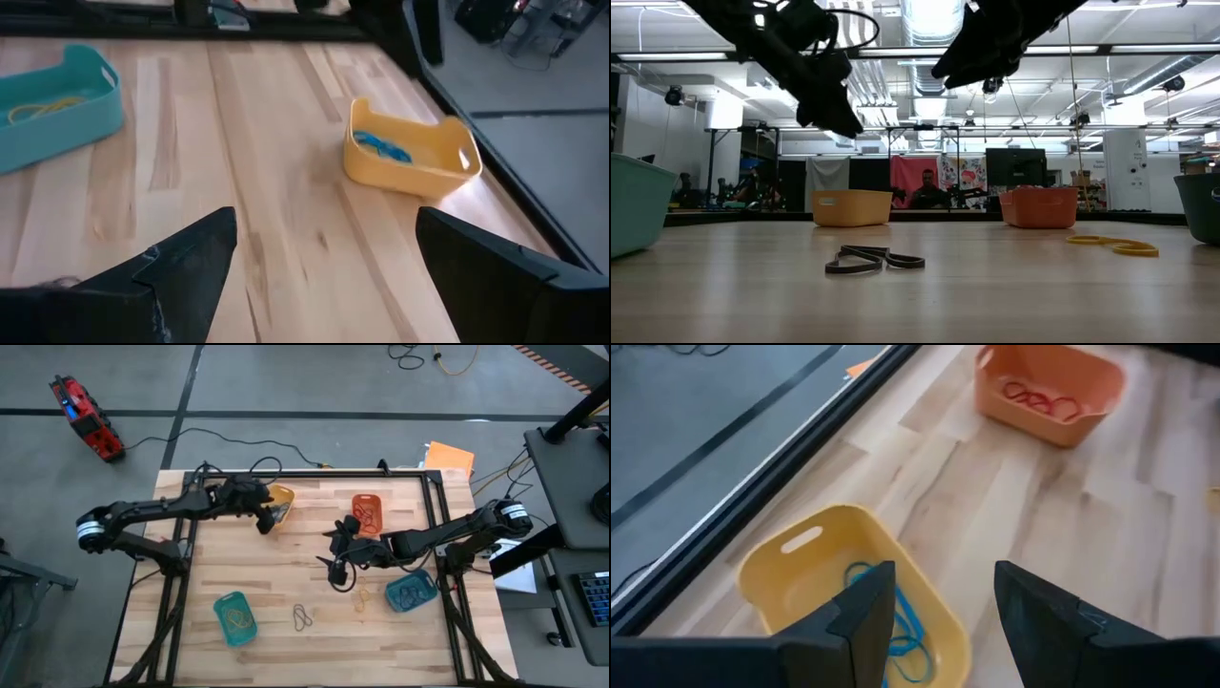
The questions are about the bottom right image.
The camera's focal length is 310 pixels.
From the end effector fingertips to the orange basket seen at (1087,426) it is 29cm.
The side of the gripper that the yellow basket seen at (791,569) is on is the left.
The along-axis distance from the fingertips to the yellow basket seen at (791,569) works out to 12cm.
